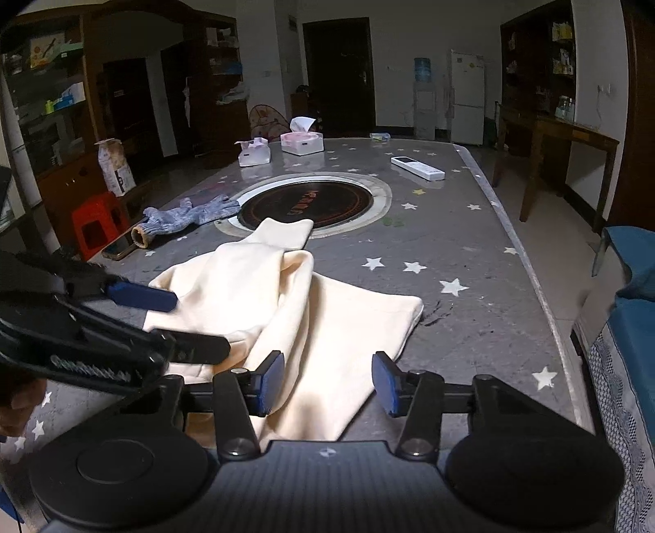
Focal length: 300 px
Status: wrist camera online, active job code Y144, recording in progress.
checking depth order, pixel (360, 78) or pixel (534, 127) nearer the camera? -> Pixel (534, 127).
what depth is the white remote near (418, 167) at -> 59.8cm.
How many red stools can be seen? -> There is one red stool.
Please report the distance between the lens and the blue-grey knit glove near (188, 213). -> 49.1cm.
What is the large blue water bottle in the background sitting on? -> The water dispenser
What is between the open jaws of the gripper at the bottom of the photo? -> A cream-coloured cloth is between the jaws.
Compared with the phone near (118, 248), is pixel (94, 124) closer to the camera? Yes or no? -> No.
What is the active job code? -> The active job code is Y144.
